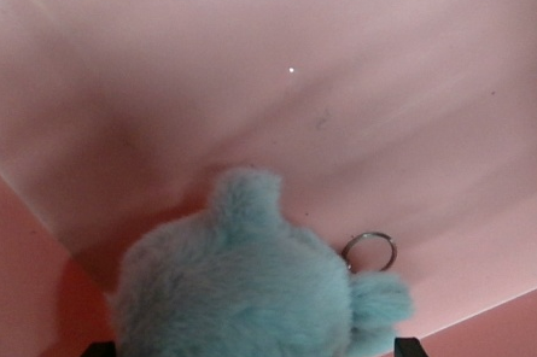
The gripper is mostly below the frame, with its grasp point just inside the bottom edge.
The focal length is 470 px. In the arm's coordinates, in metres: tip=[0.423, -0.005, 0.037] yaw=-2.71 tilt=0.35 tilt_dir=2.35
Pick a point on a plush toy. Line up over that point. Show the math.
Plush toy: at (240, 314)
Going straight down, the gripper lands at: (256, 346)
Offset right in the image ≈ -0.004 m
Offset up in the image ≈ 0.029 m
Image right, in the arm's axes = (cos(yaw), sin(yaw)) = (cos(-2.71), sin(-2.71)) = (-0.908, -0.418)
Image up, in the arm's axes = (-sin(yaw), cos(yaw)) = (0.418, -0.908)
Move = offset right * image right + offset up * image up = -0.004 * (-0.908, -0.418) + 0.029 * (0.418, -0.908) = (0.016, -0.025) m
New position = tip + move = (0.423, -0.005) + (0.016, -0.025) = (0.439, -0.030) m
Distance to move = sqrt(0.016^2 + (-0.025)^2) = 0.030 m
Already lined up (within 0.02 m)? 0.030 >= 0.02, so no
